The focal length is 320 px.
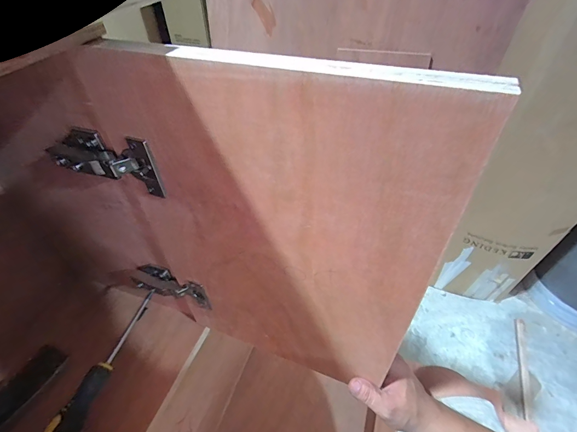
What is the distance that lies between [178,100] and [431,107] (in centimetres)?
16.4

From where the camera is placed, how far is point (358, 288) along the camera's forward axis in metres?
0.28

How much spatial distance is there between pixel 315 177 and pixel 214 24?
134.2 centimetres

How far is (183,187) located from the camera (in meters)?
0.28

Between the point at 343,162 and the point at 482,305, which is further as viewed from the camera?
the point at 482,305

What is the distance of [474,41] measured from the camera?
2.881ft

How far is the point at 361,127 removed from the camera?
176 millimetres

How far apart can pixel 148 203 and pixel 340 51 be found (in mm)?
954

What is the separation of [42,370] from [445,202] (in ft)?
1.87

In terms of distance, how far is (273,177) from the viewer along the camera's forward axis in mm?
228

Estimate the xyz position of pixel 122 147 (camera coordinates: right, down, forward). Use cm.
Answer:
(-14.9, -6.2, 28.2)

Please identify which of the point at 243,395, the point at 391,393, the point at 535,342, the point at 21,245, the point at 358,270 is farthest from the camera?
the point at 535,342

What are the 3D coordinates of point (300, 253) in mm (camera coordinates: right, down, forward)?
(10, 33, 276)

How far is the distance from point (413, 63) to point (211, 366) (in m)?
1.04

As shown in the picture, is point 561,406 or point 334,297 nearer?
point 334,297

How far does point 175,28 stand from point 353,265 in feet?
6.78

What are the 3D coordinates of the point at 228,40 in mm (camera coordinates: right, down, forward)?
(-249, -722, 1297)

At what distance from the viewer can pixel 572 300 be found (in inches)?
41.11

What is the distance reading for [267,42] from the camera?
47.96 inches

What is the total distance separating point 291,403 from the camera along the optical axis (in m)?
0.80

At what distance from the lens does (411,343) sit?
100.3 centimetres

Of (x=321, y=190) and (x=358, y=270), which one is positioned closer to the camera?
(x=321, y=190)

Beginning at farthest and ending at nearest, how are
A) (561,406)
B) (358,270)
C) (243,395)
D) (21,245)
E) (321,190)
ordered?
(561,406), (243,395), (21,245), (358,270), (321,190)
